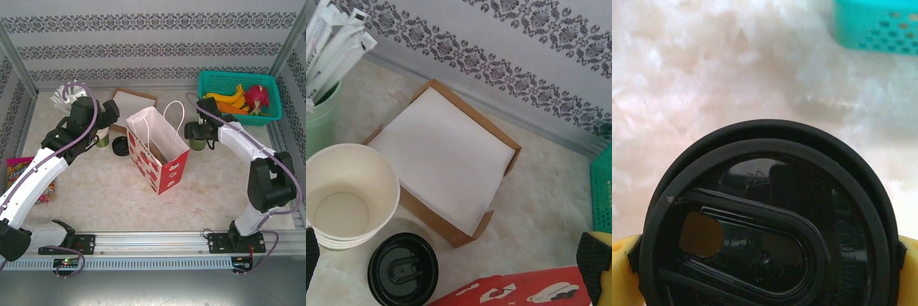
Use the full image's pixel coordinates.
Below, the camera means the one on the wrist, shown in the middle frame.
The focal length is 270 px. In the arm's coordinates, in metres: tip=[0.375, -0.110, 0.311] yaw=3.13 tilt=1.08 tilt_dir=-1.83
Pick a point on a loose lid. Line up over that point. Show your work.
Loose lid: pixel (403, 269)
Going straight down, the gripper lands at: (344, 294)
Offset right in the picture ≈ 0.065 m
Offset up in the picture ≈ 0.030 m
Picture right, in the arm's axes = (cos(yaw), sin(yaw)) = (cos(3.13), sin(3.13)) = (-1.000, 0.012)
Picture up, in the arm's axes = (-sin(yaw), cos(yaw)) = (-0.012, -1.000)
Move = offset right * picture right + offset up * picture up = 0.065 * (-1.000, 0.012) + 0.030 * (-0.012, -1.000) = (-0.065, -0.029) m
Goal = tip + move = (0.375, -0.110) + (-0.065, -0.029) = (0.310, -0.139) m
Distance to move = sqrt((-0.065)^2 + (-0.029)^2) = 0.071 m
Lined up before the move (within 0.02 m)? 0.071 >= 0.02, so no
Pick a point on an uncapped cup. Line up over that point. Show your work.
Uncapped cup: pixel (346, 194)
Going straight down, the gripper lands at: (344, 294)
Offset right in the picture ≈ -0.026 m
Offset up in the picture ≈ 0.105 m
Picture right, in the arm's axes = (cos(yaw), sin(yaw)) = (cos(3.13), sin(3.13)) = (-1.000, 0.012)
Picture up, in the arm's axes = (-sin(yaw), cos(yaw)) = (-0.012, -1.000)
Move = offset right * picture right + offset up * picture up = -0.026 * (-1.000, 0.012) + 0.105 * (-0.012, -1.000) = (0.025, -0.105) m
Goal = tip + move = (0.375, -0.110) + (0.025, -0.105) = (0.400, -0.215) m
Distance to move = sqrt(0.025^2 + (-0.105)^2) = 0.108 m
Lined up before the move (within 0.02 m)? 0.108 >= 0.02, so no
